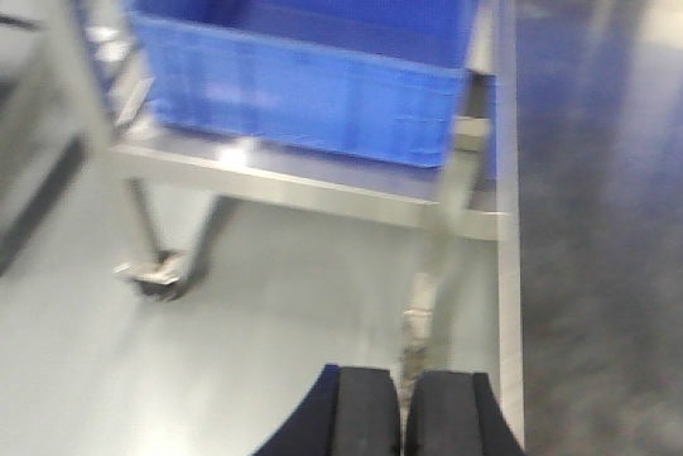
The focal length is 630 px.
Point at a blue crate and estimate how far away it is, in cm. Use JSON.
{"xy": [346, 76], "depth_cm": 77.8}
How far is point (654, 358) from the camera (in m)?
0.28
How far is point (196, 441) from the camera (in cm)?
103.7
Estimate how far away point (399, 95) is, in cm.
79.3
